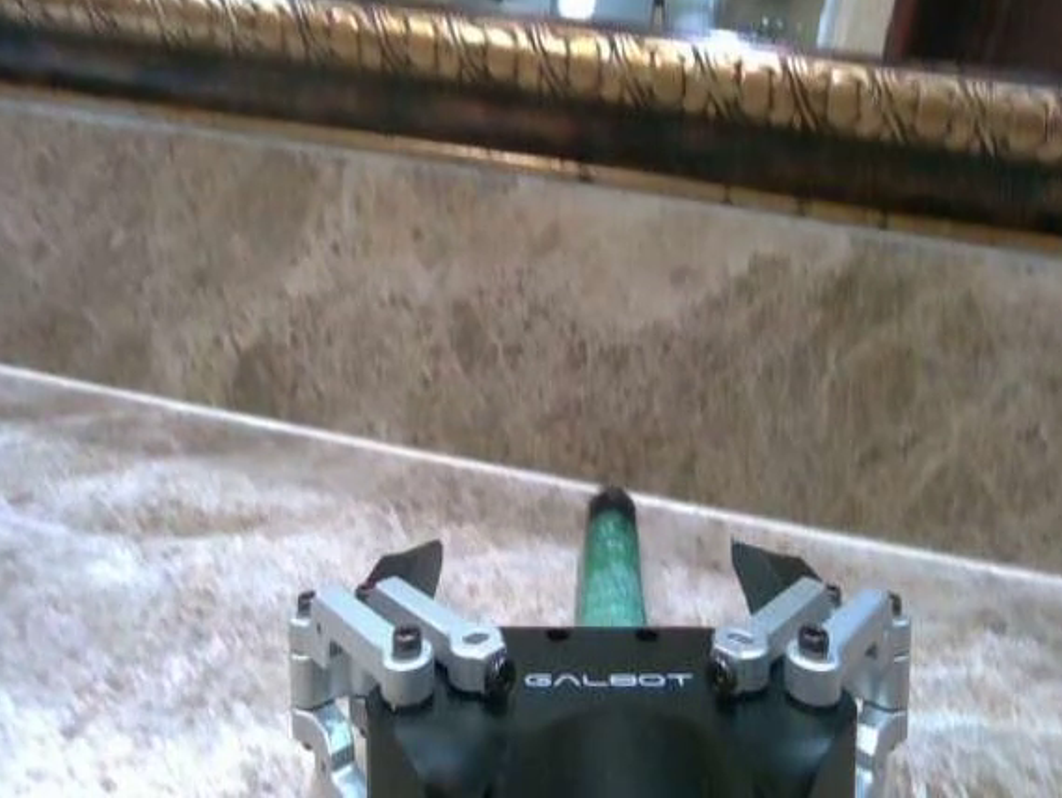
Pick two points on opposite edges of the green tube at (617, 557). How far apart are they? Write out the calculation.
Physical size ≈ 2.4 cm
Opposite edges: (582, 557), (638, 557)
Size in pixels = 638 - 582 = 56 px
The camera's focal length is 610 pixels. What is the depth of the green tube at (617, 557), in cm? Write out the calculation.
Depth = focal length · physical size / size in pixels = 610 · 2.4 / 56 = 26.1 cm
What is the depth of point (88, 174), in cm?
34.1
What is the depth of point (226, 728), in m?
0.193
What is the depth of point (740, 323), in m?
0.310
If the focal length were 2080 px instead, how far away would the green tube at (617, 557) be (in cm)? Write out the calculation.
Depth = focal length · physical size / size in pixels = 2080 · 2.4 / 56 = 89.1 cm
